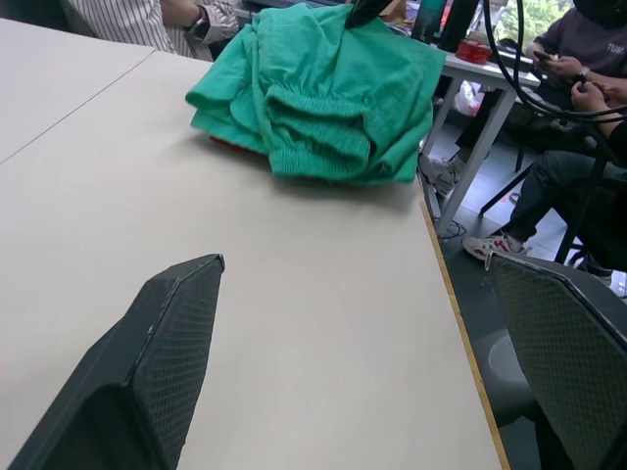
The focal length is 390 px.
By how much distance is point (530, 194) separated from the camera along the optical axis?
1295 millimetres

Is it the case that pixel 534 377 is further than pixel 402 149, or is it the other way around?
pixel 402 149

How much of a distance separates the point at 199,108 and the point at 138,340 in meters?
0.37

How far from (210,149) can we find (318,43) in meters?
0.16

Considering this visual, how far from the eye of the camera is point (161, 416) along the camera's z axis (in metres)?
0.06

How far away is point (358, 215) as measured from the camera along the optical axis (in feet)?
1.13

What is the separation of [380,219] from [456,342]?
131 mm

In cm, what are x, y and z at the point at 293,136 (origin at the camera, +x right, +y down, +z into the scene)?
(-1.9, -9.2, 36.8)

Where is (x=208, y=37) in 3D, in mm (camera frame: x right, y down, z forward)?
(-260, -486, 952)

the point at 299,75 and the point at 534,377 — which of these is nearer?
the point at 534,377

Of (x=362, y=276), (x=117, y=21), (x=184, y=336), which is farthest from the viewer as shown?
(x=117, y=21)

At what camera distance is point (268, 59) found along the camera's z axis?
382 millimetres

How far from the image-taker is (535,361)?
0.08 meters

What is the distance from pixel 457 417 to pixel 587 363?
0.553ft

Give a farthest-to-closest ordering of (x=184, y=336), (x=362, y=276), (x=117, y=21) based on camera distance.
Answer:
(x=117, y=21), (x=362, y=276), (x=184, y=336)

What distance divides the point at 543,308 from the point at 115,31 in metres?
1.03

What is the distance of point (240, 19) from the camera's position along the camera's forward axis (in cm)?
100.3

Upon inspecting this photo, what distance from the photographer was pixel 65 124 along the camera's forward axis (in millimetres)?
378

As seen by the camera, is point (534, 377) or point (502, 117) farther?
point (502, 117)

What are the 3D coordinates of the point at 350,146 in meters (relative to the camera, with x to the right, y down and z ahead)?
(0.035, -0.081, 0.359)

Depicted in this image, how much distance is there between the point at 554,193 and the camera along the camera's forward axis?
121.0 cm

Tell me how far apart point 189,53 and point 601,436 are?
106.2 centimetres

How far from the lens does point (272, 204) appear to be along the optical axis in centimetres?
33.3
